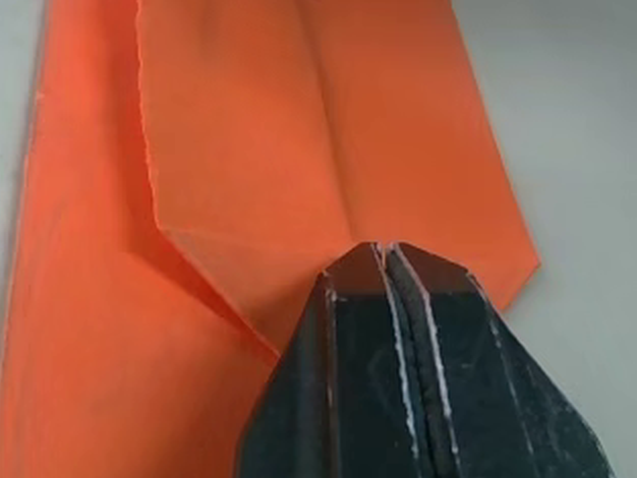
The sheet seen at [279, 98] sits 112 millimeters from the camera.
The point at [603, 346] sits 114 millimeters from the camera.
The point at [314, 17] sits 129 millimeters from the camera.
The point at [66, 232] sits 95 millimeters from the camera.
